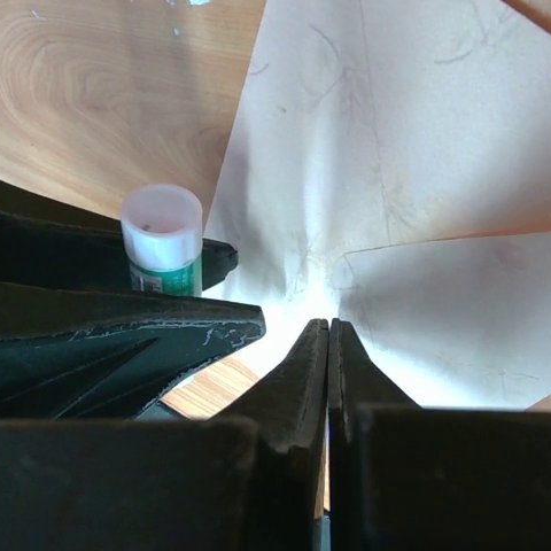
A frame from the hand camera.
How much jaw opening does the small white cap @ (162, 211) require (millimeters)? The small white cap @ (162, 211) measures 19 mm across.
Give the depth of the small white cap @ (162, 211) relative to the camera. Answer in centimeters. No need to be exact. The camera sees the small white cap @ (162, 211) at a depth of 12 cm.
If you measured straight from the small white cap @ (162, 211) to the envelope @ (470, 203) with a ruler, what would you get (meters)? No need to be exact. As the crow flies, the small white cap @ (162, 211) to the envelope @ (470, 203) is 0.07 m.
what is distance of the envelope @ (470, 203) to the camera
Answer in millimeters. The estimated depth of the envelope @ (470, 203) from the camera is 112 mm.
